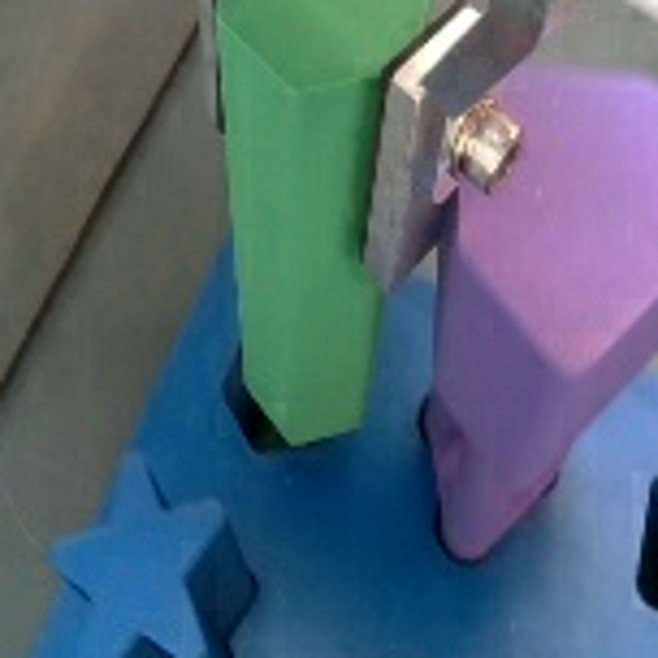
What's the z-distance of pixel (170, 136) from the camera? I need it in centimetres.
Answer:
34.9 cm
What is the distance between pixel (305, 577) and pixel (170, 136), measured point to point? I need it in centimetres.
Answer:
20.9 cm
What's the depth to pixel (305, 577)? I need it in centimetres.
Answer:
20.6 cm
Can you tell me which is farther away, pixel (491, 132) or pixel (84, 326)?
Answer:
Pixel (84, 326)
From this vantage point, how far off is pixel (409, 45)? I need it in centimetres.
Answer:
12.1 cm
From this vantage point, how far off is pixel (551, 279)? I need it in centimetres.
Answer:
12.4 cm
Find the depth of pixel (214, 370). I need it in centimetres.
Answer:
23.6 cm
